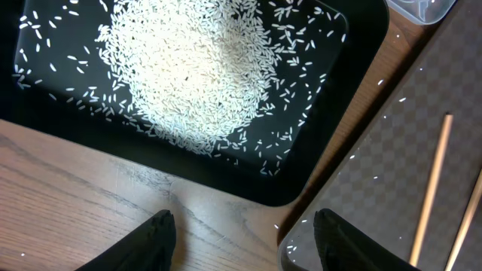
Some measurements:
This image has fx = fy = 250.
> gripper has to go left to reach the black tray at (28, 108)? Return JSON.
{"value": true}
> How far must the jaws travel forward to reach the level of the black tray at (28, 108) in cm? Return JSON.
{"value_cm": 11.8}
